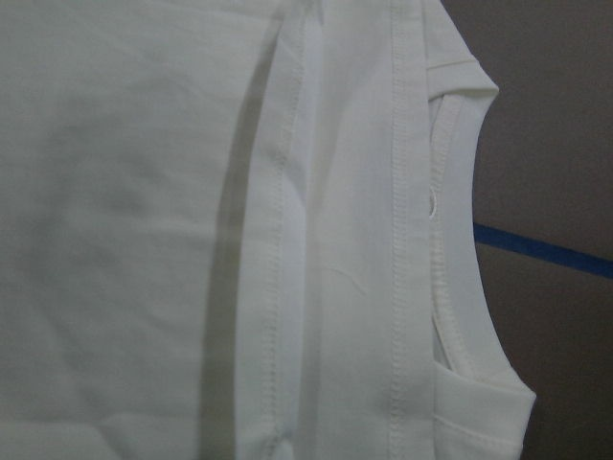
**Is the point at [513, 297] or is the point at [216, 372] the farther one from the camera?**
point at [513, 297]

